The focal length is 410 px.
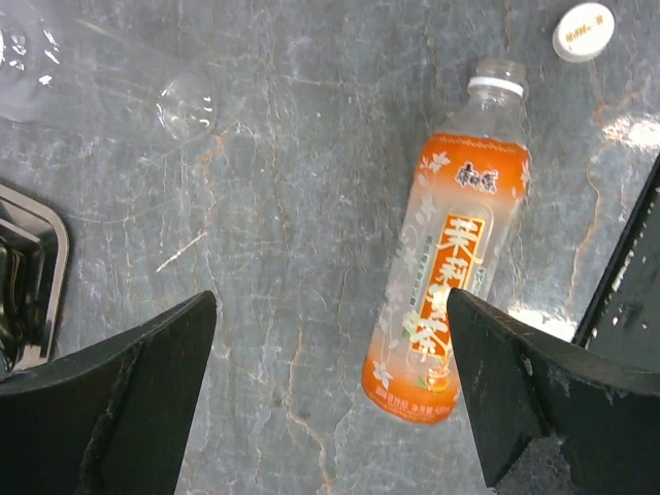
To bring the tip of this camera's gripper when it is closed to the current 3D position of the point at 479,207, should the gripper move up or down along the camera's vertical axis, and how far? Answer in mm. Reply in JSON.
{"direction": "up", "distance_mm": 41}

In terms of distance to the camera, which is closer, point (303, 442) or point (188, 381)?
point (188, 381)

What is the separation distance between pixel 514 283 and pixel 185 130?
0.287 metres

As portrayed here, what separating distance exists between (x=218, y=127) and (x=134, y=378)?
280 mm

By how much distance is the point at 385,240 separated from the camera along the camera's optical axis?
0.980 ft

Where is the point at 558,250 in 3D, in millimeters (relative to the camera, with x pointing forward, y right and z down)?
(263, 145, 1)

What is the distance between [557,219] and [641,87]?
89 mm

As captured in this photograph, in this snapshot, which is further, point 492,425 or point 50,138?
point 50,138

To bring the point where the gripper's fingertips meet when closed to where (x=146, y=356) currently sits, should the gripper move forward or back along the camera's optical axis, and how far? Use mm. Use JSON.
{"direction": "back", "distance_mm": 54}

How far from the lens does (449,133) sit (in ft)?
0.739

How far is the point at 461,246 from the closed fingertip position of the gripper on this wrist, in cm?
10.4

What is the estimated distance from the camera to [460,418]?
29.6 cm

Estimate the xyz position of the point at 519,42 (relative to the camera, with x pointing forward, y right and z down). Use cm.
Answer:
(25.6, 11.7, -13.2)

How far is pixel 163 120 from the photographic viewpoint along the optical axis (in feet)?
1.143

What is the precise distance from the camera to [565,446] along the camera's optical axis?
75 millimetres

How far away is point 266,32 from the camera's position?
1.014 feet

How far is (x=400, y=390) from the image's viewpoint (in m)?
0.240

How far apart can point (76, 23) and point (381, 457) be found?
466 millimetres

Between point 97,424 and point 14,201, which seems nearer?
point 97,424

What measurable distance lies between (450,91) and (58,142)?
370 mm

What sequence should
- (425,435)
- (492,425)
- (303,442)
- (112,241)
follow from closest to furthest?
(492,425) < (425,435) < (303,442) < (112,241)

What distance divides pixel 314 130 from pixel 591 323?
0.768ft

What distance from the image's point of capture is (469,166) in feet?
0.702

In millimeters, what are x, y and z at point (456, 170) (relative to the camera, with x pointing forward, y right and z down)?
(216, 64, -42)

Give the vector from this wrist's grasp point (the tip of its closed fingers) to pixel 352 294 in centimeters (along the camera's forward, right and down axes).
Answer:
(16.2, 1.4, 1.6)

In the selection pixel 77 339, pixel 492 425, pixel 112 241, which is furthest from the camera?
pixel 77 339

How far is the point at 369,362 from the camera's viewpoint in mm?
259
